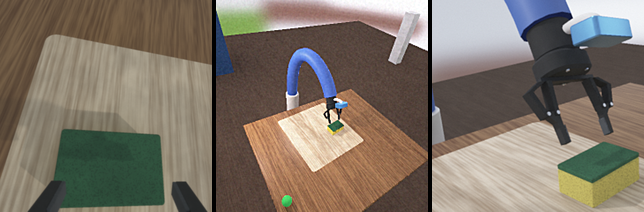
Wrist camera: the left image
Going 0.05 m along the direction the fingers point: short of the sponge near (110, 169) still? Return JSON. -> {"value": false}
